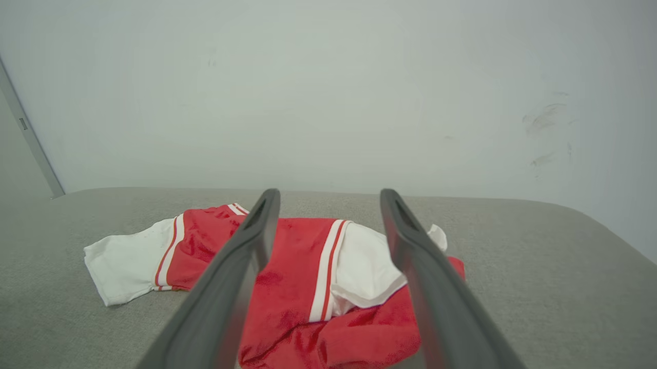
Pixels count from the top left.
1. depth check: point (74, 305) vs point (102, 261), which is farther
point (102, 261)
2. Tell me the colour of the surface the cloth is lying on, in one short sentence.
The surface is grey.
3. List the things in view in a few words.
Red and white cloth, gripper fingers, grey surface, pale wall
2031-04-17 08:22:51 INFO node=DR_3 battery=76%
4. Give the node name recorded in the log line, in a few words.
DR_3
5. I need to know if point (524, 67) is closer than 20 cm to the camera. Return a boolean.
false
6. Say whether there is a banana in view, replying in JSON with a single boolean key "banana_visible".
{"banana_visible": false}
